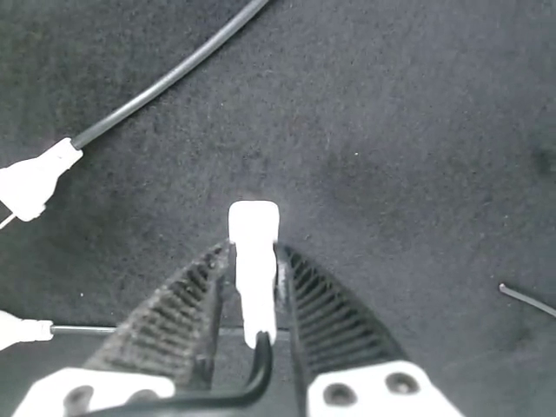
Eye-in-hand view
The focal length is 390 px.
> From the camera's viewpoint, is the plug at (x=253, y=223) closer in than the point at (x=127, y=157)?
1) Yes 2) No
1
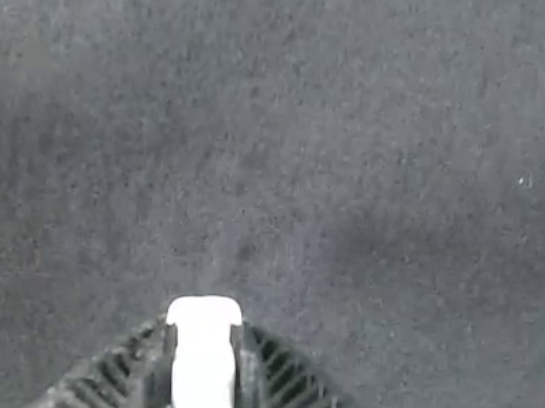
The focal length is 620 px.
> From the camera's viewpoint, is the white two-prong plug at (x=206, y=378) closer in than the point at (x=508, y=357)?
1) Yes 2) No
1
